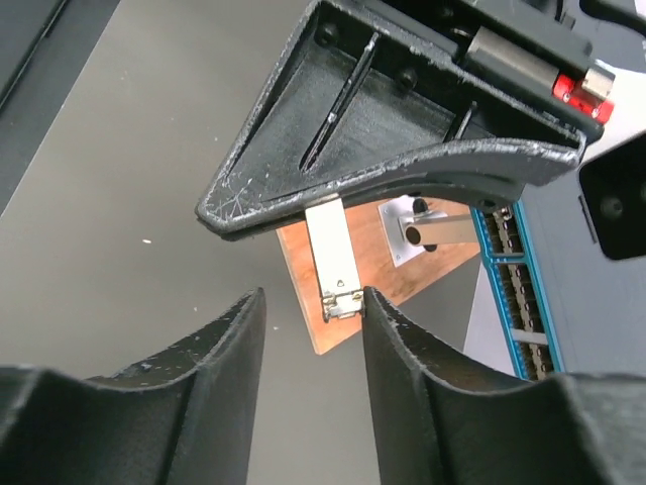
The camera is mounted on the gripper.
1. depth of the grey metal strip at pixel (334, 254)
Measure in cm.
The grey metal strip at pixel (334, 254) sits about 13.3cm away.
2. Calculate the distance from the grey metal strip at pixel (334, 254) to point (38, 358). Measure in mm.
My estimate is 354mm.
